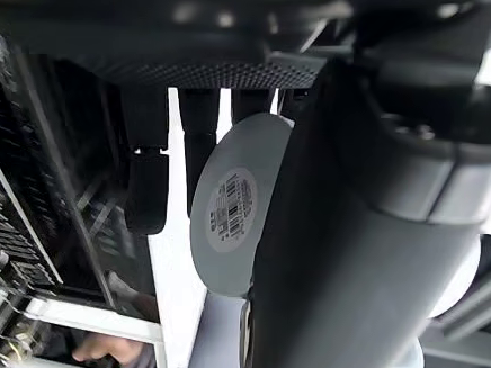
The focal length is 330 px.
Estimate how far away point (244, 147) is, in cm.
10.9
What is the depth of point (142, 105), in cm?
11.9
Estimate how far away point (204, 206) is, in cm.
12.1
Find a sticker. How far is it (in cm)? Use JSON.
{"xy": [233, 202], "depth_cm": 10.6}
